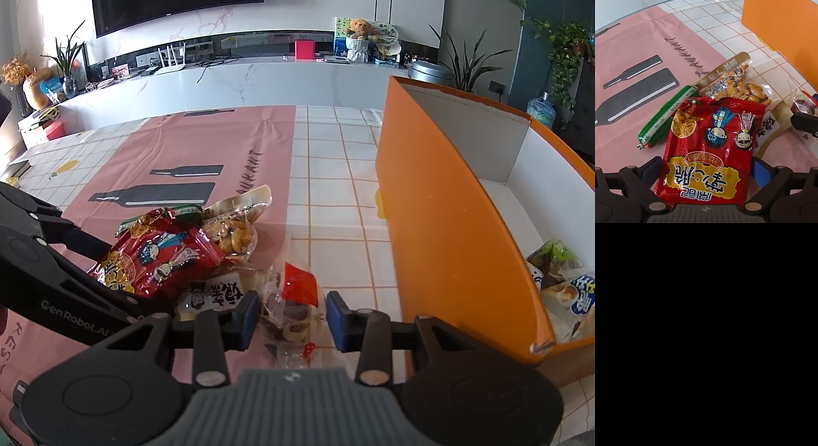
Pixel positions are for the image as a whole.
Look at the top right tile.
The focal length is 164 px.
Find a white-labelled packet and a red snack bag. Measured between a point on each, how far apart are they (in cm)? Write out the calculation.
White-labelled packet: pixel (769, 127), depth ≈ 16.3 cm
Red snack bag: pixel (707, 149), depth ≈ 13.1 cm
Offset across the image ≈ 6.7 cm
Depth offset = 16.3 - 13.1 = 3.2 cm
Total distance = sqrt(offset across the image^2 + depth offset^2) = sqrt(6.7^2 + 3.2^2) = 7.4 cm
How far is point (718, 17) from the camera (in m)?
0.308
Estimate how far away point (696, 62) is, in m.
0.233
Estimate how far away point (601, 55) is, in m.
0.249
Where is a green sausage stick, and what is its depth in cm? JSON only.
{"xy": [664, 116], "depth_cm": 16.1}
